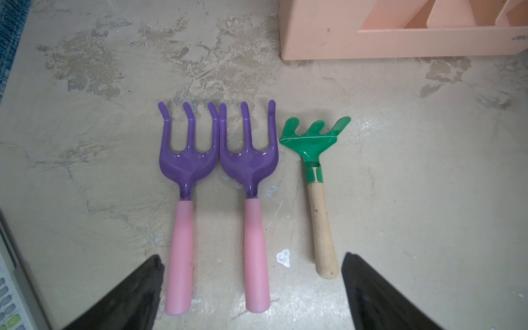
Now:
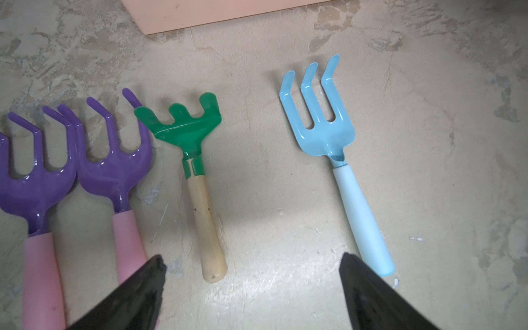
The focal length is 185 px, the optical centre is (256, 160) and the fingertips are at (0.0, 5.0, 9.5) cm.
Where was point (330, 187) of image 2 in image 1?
[430, 220]
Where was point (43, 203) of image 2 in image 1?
[190, 176]
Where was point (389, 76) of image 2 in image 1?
[496, 131]
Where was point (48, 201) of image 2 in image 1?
[194, 176]
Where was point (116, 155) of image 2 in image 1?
[249, 151]
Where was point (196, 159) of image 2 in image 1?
[318, 168]
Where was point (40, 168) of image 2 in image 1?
[191, 148]
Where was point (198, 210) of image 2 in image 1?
[320, 212]
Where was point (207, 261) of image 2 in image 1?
[326, 258]
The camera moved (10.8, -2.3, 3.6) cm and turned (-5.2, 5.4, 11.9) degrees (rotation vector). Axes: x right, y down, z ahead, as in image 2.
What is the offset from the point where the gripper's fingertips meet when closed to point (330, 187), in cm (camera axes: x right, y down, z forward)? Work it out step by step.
In image 1: (430, 220)
Lens distortion: small
With the camera's turn undone = (430, 220) rotated by (5.2, -5.4, -11.9) degrees = (403, 166)
Shift in x = 403 − 330 = 73 px
Pixels from centre = 403 − 256 = 147 px
Depth = (focal length × move right − pixels from centre × move ahead) / shift = (185 × 10.8 − 147 × 3.6) / 73 = (1998 − 529.2) / 73 = 1468.8 / 73 = 20.1 cm
Right of the camera ≈ 8.0 cm
Down from the camera ≈ 2.7 cm
From the fingertips = (right, down, depth) − fingertips = (8.0, 2.7, 20.1) − (0.0, 5.0, 9.5) = (8.0, -2.3, 10.6) cm
Would the fingertips close on that exact spot? no
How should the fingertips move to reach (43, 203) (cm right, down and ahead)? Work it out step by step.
In image 1: (190, 176)
Lens distortion: small
With the camera's turn undone = (190, 176) rotated by (5.2, -5.4, -11.9) degrees = (173, 175)
Shift in x = 173 − 43 = 130 px
Pixels from centre = 173 − 256 = -83 px
Depth = (focal length × move right − pixels from centre × move ahead) / shift = (185 × 10.8 − (-83) × 3.6) / 130 = (1998 − (-298.8)) / 130 = 2296.8 / 130 = 17.7 cm
Right of the camera ≈ -20.4 cm
Down from the camera ≈ 3.9 cm
From the fingertips = (right, down, depth) − fingertips = (-20.4, 3.9, 17.7) − (0.0, 5.0, 9.5) = (-20.4, -1.1, 8.2) cm
Would the fingertips close on that exact spot? no
